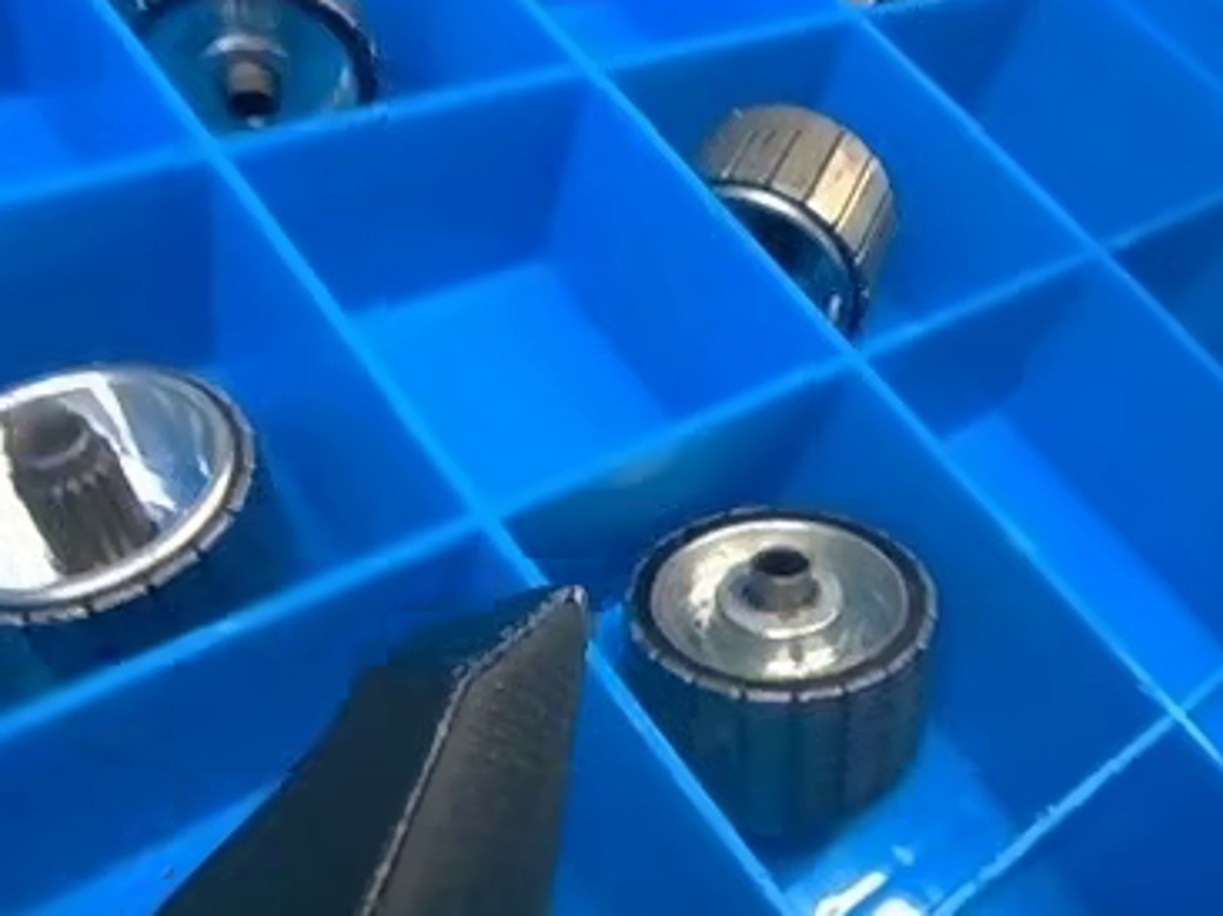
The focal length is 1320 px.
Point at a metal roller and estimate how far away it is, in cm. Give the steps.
Pixel: (803, 185)
Edge pixels: (737, 111), (882, 269)
Span in the image = sqrt((882 - 737)^2 + (269 - 111)^2) = 214 px
Real span: about 3.1 cm
Distance from the camera = focal length * real span / span in the image = 1320 * 3.1 / 214 = 19.1 cm
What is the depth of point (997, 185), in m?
0.202
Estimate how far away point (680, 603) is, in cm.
15.2
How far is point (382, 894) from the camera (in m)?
0.065
